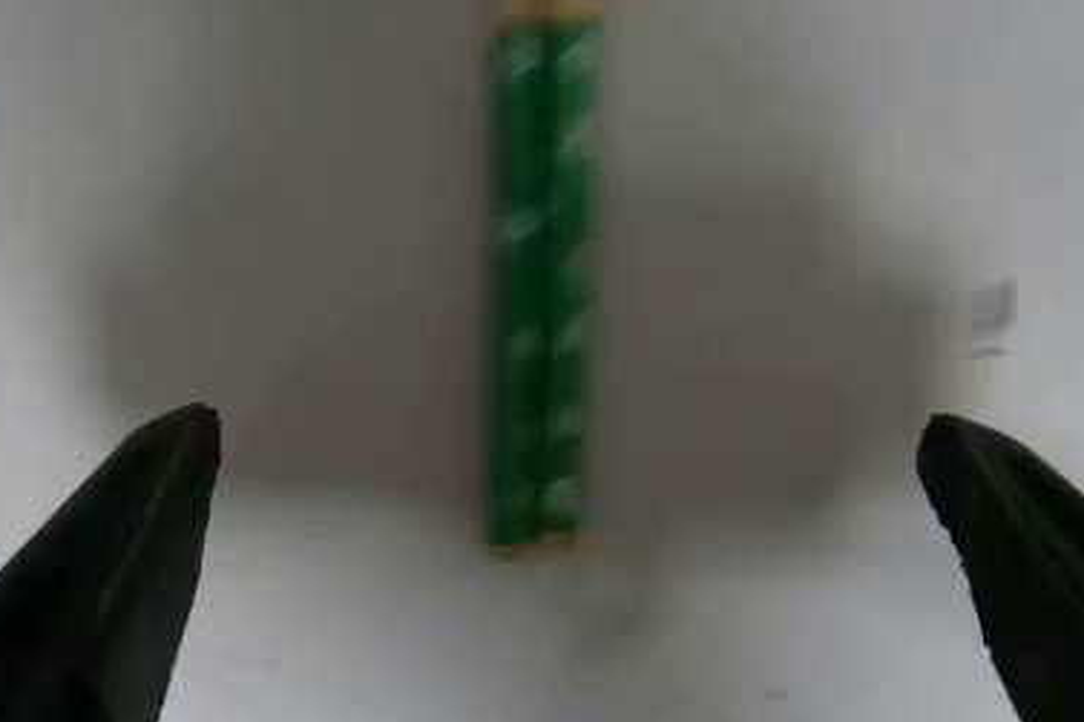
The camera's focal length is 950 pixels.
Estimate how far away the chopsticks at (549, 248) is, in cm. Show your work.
Physical size ≈ 1.5 cm
Endpoints: (490, 246), (591, 250)
Size in pixels = √((591 − 490)² + (250 − 246)²) = 101 px
Depth = focal length × physical size ÷ size in pixels = 950 × 1.5 ÷ 101 = 14.1 cm
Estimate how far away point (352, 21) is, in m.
0.134
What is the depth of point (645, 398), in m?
0.146
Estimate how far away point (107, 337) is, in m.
0.143
